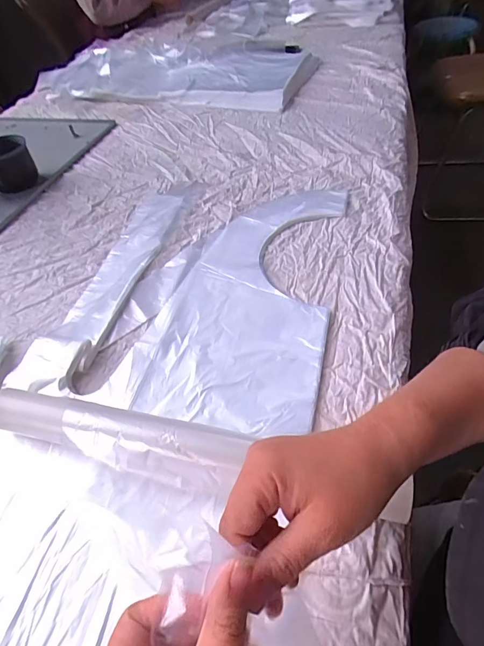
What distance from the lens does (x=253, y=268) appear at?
0.510 metres

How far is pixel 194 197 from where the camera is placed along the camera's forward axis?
2.101ft

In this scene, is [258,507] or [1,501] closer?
[258,507]

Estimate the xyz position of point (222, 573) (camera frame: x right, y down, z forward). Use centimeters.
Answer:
(-0.9, 11.4, 18.4)

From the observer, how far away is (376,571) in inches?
11.37

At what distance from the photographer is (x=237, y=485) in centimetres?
21.1

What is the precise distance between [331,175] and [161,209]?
10.88 inches

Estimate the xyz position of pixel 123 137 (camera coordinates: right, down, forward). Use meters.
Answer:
(-0.246, -0.385, 0.837)

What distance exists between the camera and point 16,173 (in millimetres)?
710

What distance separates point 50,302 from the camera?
20.42 inches

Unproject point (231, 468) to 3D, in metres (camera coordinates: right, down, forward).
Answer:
(-0.008, 0.115, 0.319)

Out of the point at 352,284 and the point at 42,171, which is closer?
the point at 352,284

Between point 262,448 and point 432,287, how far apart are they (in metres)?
1.630

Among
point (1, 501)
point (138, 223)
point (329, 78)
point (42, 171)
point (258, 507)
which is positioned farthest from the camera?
point (329, 78)

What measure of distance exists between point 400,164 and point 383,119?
0.173m

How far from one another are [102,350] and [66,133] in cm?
62.5

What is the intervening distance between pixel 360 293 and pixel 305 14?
1302mm

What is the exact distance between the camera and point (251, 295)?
481mm

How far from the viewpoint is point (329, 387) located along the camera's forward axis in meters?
0.394

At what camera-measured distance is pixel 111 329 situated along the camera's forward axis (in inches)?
18.78

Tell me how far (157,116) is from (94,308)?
1.923ft

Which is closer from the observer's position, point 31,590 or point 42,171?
point 31,590

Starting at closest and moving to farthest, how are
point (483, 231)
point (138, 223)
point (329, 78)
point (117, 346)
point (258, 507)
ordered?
point (258, 507) < point (117, 346) < point (138, 223) < point (329, 78) < point (483, 231)
